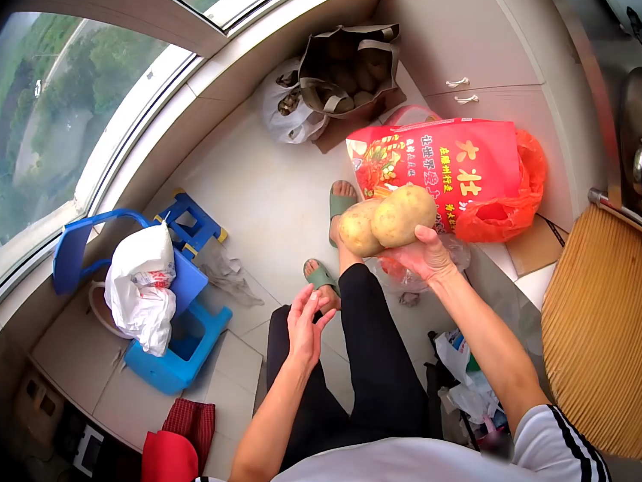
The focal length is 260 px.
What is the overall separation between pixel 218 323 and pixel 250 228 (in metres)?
0.512

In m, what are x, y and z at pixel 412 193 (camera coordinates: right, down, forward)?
(0.126, -0.066, 0.346)

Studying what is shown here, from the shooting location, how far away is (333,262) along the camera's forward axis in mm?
1060

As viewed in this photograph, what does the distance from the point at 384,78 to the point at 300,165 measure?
17.11 inches

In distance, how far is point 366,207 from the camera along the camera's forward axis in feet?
1.341

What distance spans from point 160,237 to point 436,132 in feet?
2.525

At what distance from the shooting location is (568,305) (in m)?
0.300

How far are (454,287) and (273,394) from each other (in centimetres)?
33.1

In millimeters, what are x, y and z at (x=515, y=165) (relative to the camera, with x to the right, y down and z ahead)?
(351, -138, 369)

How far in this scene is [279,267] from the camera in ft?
3.663

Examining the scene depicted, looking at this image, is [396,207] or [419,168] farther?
[419,168]

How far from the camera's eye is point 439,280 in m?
0.384

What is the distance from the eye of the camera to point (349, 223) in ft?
1.295

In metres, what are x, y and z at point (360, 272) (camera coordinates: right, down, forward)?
(0.108, 0.087, 0.724)

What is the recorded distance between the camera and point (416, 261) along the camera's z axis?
404 mm

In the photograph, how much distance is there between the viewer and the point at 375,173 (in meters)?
0.565

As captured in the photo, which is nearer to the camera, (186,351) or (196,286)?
(196,286)

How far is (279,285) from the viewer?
1156 millimetres

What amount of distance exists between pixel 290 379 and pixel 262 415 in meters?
0.078

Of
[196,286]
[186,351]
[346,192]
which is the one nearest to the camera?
[196,286]

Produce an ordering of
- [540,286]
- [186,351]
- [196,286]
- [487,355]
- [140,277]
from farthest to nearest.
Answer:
[186,351]
[196,286]
[140,277]
[540,286]
[487,355]

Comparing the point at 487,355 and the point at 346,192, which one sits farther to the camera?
the point at 346,192

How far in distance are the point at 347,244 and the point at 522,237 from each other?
1.522ft
